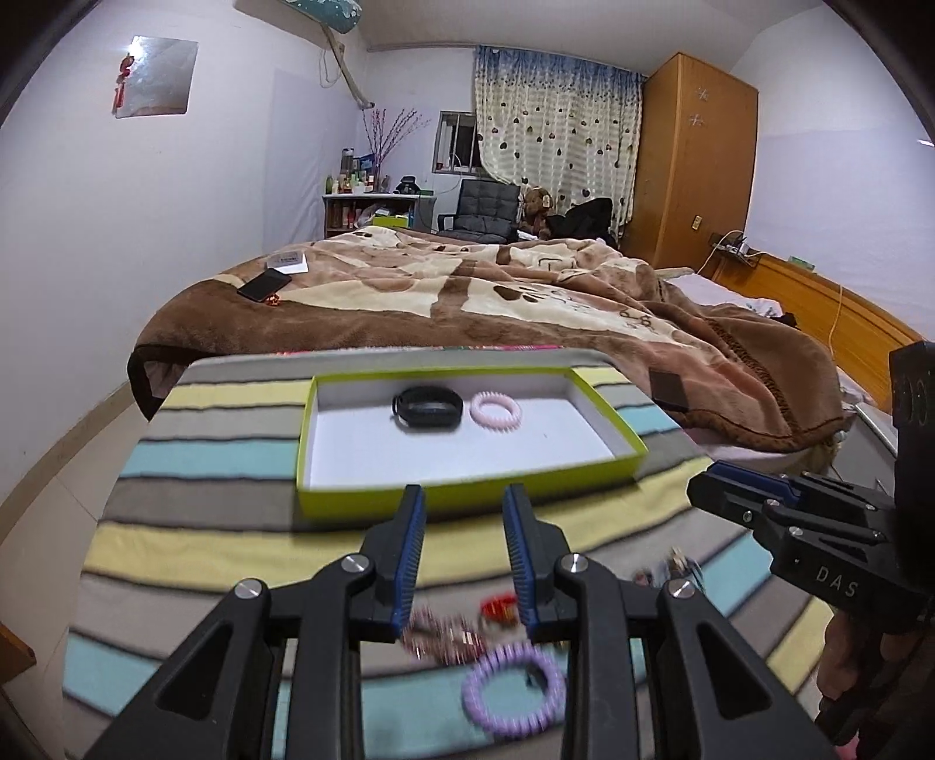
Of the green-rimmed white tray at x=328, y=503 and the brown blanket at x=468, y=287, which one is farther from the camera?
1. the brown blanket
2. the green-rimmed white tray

1.

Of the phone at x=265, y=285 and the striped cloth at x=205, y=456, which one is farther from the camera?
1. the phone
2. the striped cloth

1.

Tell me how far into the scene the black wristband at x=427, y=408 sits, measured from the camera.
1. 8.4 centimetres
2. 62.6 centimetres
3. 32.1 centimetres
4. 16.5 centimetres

3.

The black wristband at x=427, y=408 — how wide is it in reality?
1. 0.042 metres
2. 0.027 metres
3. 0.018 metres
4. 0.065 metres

4.

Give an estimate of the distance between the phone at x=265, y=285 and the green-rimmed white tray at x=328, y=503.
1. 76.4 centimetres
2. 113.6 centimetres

1.

